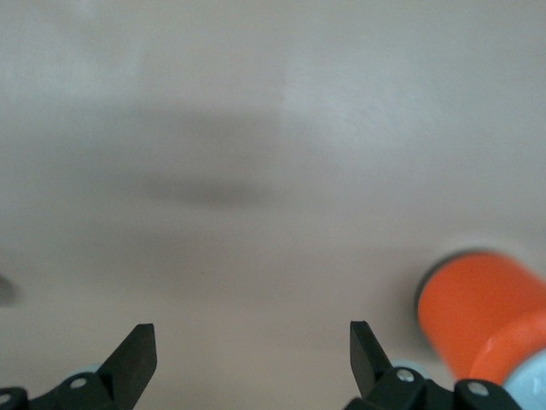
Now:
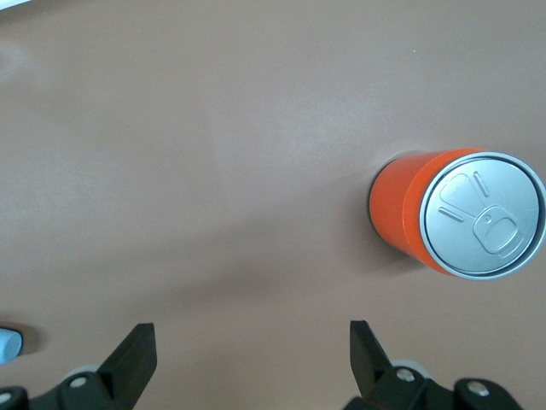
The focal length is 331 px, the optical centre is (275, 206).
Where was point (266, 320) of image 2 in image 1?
[260, 359]
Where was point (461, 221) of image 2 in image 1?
out of view
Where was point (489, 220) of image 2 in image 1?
out of view
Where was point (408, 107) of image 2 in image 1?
[517, 202]
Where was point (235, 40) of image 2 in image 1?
[351, 42]
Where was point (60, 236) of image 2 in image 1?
[60, 197]
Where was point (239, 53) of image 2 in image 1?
[349, 60]
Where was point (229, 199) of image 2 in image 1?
[268, 228]
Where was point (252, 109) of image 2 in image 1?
[337, 137]
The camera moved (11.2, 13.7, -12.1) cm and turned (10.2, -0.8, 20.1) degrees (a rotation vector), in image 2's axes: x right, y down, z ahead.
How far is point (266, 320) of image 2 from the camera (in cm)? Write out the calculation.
In image 1: (260, 359)
Lens distortion: small
With the camera's turn undone = (260, 359) rotated by (-10.2, 0.8, -20.1) degrees = (333, 431)
Shift in y = 431 - 320 = 111 px
Pixels from centre = 431 - 206 = 225 px
Depth = (focal length * move down - pixels from centre * move ahead) / shift = (331 * 13.7 - 225 * (-12.1)) / 111 = (4534.7 - (-2722.5)) / 111 = 7257.2 / 111 = 65.4 cm
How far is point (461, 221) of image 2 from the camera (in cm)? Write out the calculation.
In image 1: out of view, so can't triangulate
Depth by eye ~ 41.8 cm
